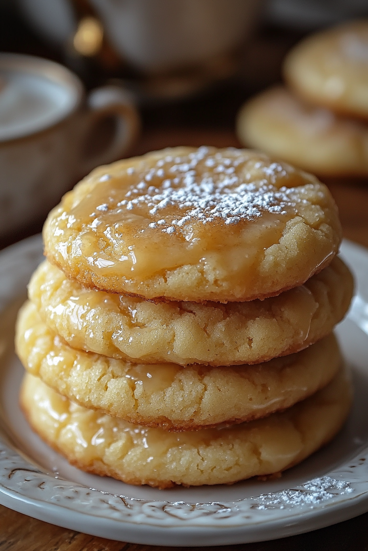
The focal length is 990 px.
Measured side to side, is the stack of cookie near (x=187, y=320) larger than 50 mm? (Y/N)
Y
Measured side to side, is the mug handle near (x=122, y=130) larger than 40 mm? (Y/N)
N
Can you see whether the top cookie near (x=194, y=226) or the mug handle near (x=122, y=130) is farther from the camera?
the mug handle
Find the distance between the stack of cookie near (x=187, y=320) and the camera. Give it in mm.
approx. 236 mm
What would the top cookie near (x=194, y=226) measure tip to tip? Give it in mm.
approx. 72 mm
